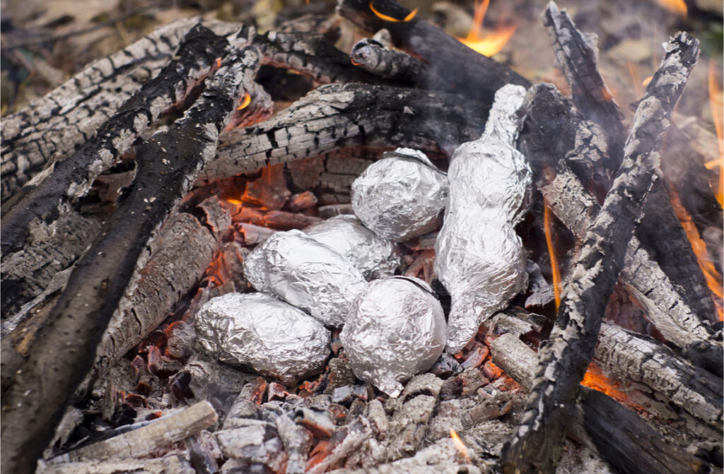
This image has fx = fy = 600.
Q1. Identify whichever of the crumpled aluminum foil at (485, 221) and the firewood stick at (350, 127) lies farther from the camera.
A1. firewood stick

